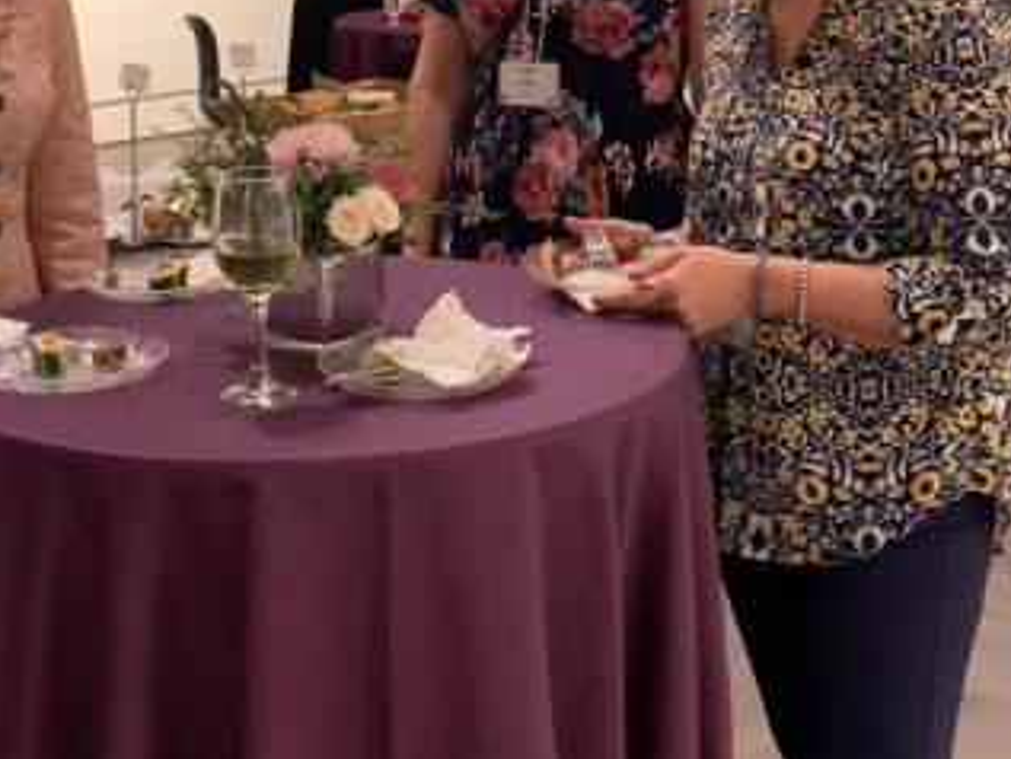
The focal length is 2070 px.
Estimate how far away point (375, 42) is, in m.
7.277
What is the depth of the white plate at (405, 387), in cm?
204.3
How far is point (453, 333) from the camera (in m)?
2.075
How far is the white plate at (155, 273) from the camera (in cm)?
254.4
